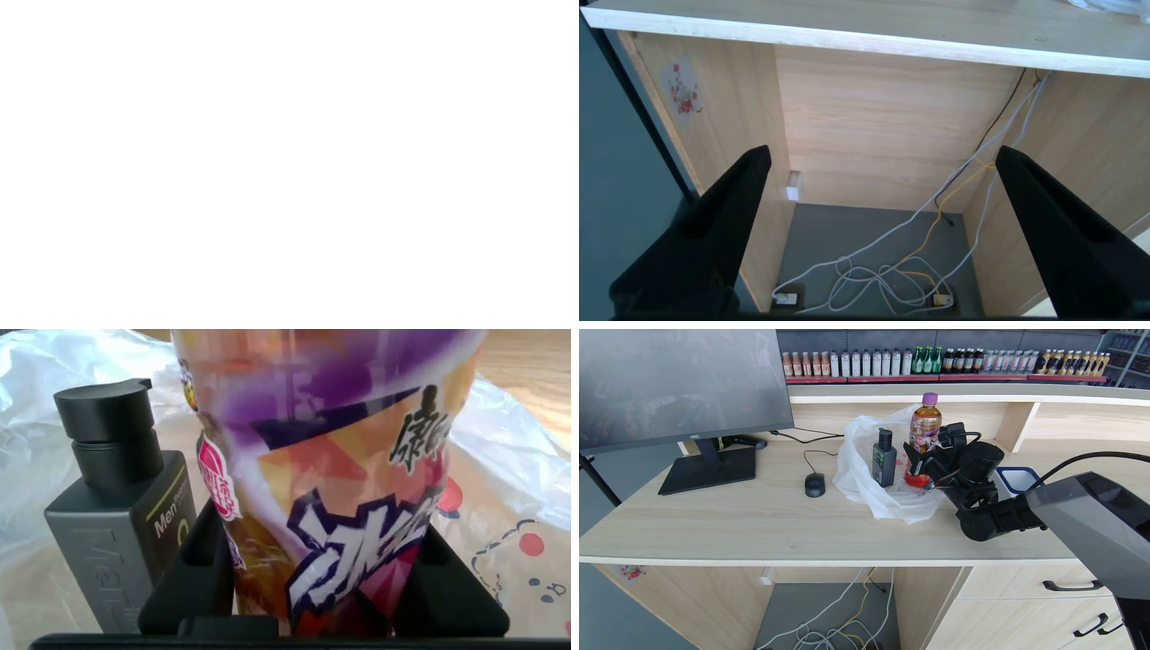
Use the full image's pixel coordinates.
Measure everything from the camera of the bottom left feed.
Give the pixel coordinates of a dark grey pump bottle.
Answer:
[116, 534]

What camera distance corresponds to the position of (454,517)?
167 millimetres

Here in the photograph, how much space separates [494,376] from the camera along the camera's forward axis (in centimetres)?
26.1

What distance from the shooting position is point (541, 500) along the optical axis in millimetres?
126

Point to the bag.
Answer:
(36,382)

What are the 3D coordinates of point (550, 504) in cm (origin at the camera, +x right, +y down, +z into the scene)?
(11.5, 0.6, 12.5)

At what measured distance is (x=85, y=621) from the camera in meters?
0.165

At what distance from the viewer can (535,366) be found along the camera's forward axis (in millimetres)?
246

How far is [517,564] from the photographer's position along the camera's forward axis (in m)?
0.149

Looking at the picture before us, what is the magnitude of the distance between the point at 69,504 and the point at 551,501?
0.648 feet

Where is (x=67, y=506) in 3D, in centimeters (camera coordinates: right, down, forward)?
(-8.2, 0.6, 11.0)

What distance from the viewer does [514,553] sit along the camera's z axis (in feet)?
0.494

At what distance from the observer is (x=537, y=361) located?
244 mm
